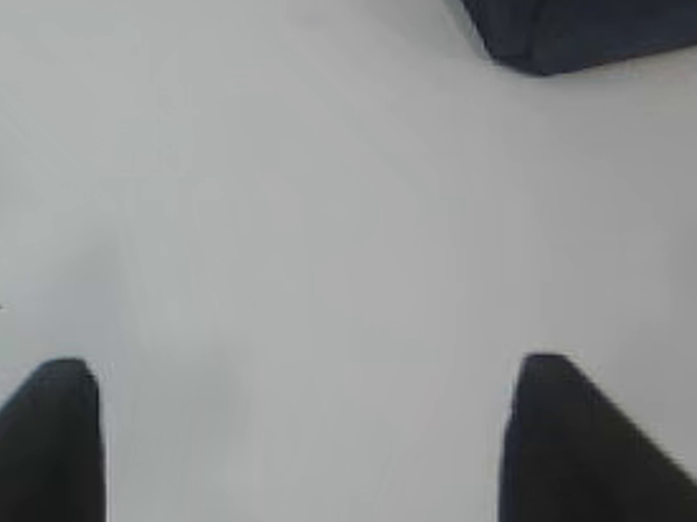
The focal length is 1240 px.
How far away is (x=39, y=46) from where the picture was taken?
1.469 feet

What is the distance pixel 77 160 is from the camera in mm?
422

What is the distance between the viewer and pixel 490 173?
43.9cm

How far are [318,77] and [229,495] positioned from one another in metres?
0.163

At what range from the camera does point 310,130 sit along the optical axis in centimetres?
44.1

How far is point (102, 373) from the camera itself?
0.381 metres

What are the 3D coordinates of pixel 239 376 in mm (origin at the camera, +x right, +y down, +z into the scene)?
(-33, 35, 386)

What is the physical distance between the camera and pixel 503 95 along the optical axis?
460 mm

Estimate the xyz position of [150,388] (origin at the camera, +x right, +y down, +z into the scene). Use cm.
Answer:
(-6.0, 3.8, 38.0)

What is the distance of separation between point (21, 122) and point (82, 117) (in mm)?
21

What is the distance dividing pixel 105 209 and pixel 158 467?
0.093 metres

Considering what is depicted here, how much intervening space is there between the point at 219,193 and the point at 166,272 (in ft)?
0.118

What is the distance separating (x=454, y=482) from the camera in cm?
37.5

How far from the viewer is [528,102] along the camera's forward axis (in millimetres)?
459

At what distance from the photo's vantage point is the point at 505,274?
0.417 meters

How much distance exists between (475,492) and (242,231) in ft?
0.366

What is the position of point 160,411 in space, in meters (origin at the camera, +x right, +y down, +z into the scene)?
(-0.056, 0.045, 0.376)

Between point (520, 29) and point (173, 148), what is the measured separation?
12.8cm
